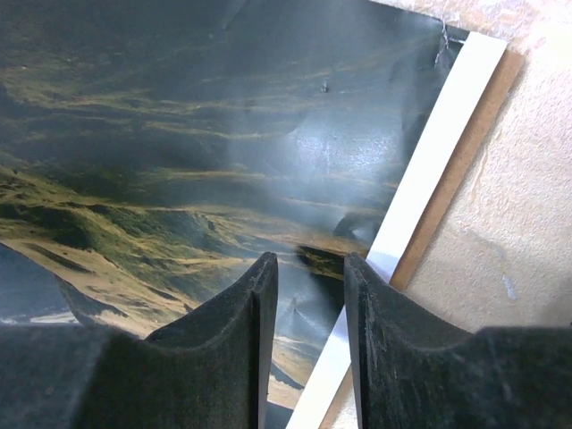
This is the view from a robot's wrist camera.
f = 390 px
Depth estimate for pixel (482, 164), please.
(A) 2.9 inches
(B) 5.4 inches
(B)

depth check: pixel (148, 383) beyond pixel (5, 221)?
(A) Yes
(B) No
(B)

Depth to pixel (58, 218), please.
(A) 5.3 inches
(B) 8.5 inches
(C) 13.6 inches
(B)

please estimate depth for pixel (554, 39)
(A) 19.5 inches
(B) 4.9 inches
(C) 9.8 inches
(B)

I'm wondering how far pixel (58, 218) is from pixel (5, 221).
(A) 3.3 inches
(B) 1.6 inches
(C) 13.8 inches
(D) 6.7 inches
(B)

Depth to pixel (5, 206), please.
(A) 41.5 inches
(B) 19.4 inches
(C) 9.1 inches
(C)

